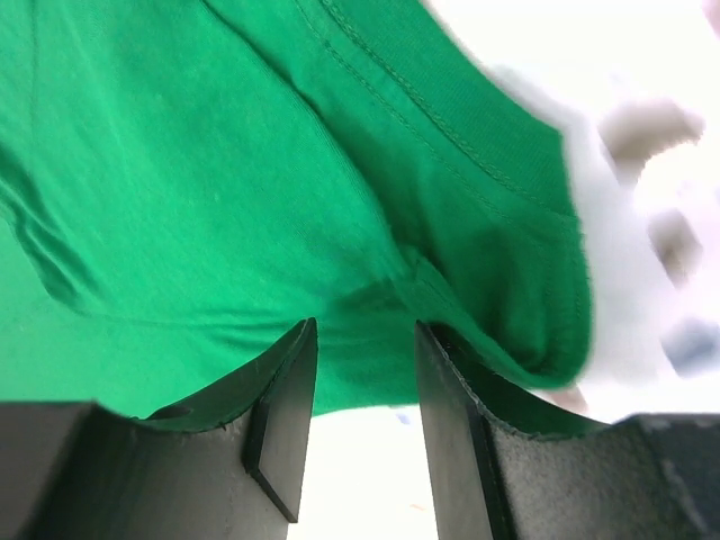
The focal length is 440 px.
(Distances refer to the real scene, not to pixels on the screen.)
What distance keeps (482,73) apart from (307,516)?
9.34 inches

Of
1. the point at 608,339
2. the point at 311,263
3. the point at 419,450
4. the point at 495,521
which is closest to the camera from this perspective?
the point at 495,521

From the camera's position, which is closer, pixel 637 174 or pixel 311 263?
pixel 637 174

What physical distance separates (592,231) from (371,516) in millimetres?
176

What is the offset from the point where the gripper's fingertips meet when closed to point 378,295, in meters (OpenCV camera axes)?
(0.005, -0.012, 0.003)

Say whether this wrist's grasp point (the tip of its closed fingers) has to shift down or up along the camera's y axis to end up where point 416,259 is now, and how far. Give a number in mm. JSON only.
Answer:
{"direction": "up", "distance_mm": 23}

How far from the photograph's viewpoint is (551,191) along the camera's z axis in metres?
0.115

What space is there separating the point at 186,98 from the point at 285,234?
0.056 meters

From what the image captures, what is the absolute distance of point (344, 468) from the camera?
21.0 centimetres

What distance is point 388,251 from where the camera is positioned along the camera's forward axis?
0.462ft

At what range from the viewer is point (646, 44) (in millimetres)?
95

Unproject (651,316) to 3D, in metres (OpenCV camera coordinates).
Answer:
(0.077, 0.011, 0.120)

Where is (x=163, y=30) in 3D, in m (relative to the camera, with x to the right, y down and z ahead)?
(-0.066, -0.079, 0.140)

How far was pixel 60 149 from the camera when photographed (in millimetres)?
188

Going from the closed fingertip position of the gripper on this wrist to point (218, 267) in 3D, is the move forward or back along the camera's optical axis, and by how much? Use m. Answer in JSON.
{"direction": "forward", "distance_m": 0.025}

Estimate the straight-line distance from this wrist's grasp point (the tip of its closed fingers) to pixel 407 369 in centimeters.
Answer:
2.6

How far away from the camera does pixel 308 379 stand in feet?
0.414

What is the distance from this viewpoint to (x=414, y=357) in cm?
15.7

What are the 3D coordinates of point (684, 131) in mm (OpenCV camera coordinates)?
(72, -33, 99)

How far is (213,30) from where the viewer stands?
135 millimetres

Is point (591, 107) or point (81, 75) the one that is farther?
point (81, 75)

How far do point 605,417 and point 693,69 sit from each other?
10.0cm

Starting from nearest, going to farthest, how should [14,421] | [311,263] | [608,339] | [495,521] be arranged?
[14,421], [495,521], [608,339], [311,263]

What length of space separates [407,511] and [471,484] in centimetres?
15.4

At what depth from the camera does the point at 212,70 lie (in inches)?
5.53

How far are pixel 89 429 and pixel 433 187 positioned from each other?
4.29 inches

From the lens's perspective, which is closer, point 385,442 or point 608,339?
point 608,339
